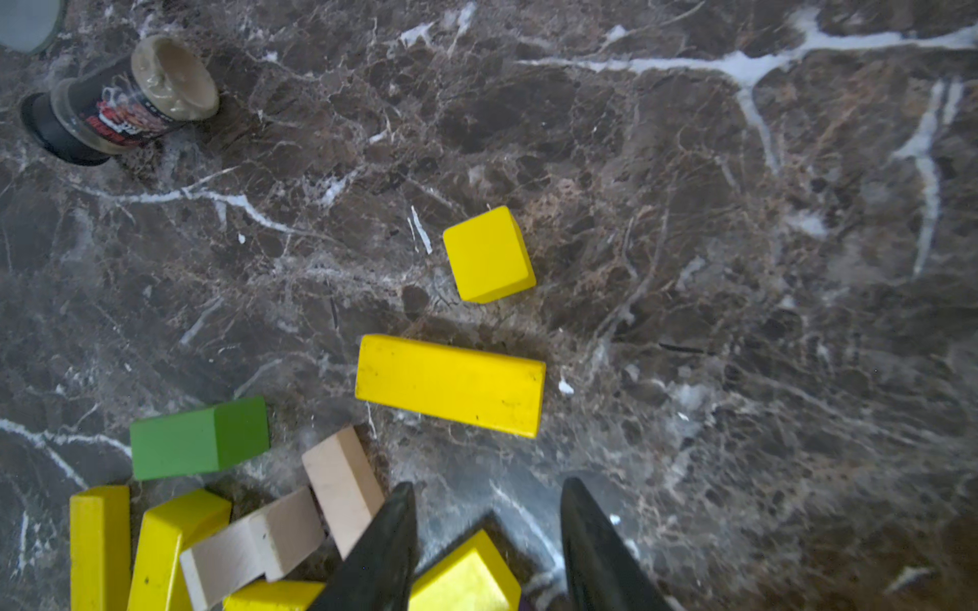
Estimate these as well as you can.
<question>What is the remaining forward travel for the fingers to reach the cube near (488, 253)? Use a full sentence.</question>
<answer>The axial distance from the jaws to the cube near (488, 253) is 71 mm.</answer>
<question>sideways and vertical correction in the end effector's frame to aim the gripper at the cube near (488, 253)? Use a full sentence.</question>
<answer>In the gripper's own frame, pointing the fingers straight at the cube near (488, 253) calls for a shift of 1 mm to the left and 42 mm up.</answer>
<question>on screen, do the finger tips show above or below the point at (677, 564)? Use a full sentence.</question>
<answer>In the image, the finger tips are above the point at (677, 564).</answer>
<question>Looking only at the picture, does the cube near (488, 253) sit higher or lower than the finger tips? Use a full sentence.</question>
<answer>In the picture, the cube near (488, 253) appears higher than the finger tips.</answer>
